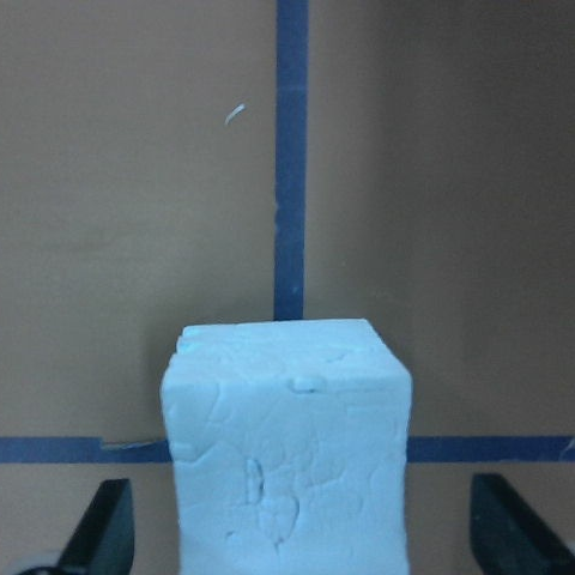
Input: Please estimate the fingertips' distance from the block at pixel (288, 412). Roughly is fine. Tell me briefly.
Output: Estimated at 42 mm.
